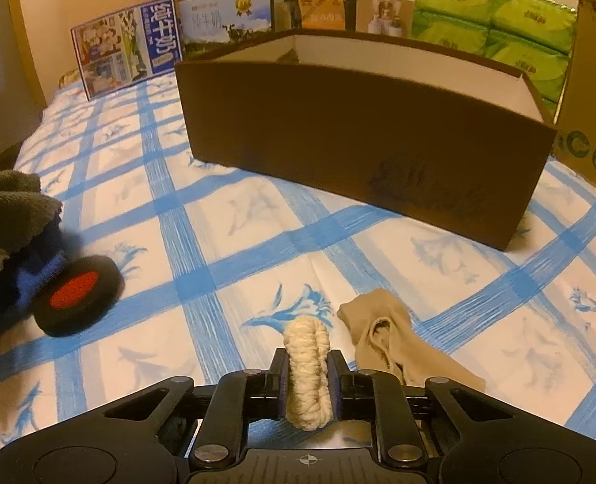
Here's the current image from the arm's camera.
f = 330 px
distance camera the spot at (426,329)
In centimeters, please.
about 19.4 cm

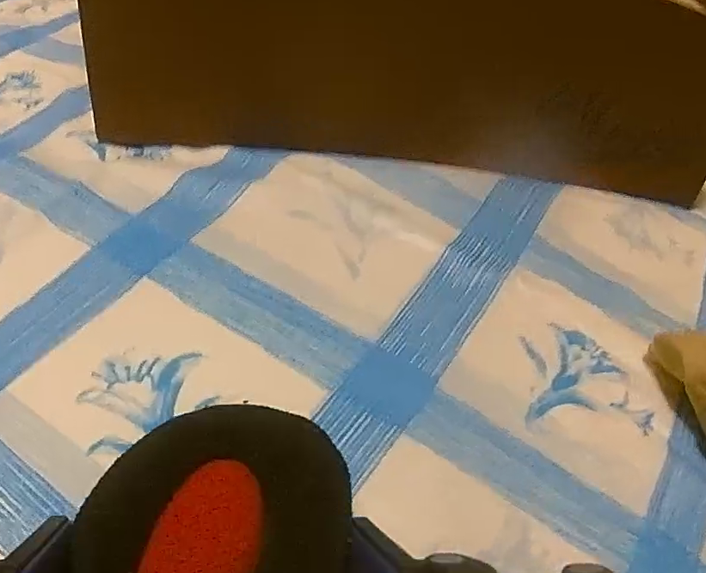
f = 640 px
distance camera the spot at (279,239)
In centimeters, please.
about 26.8 cm

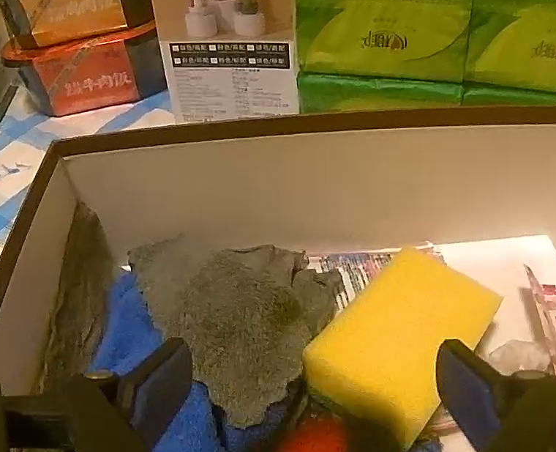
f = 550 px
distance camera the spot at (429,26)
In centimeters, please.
about 37.3 cm

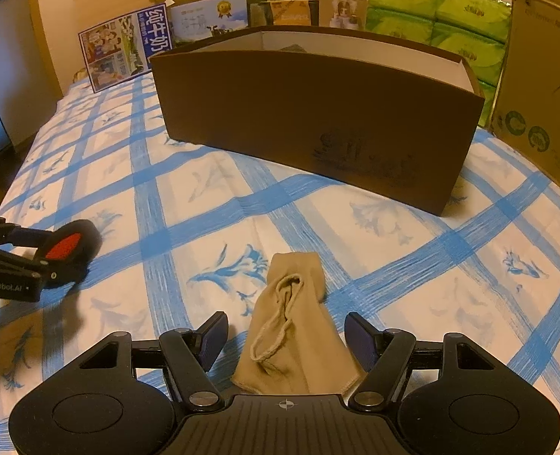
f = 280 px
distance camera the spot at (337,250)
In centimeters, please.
about 20.5 cm

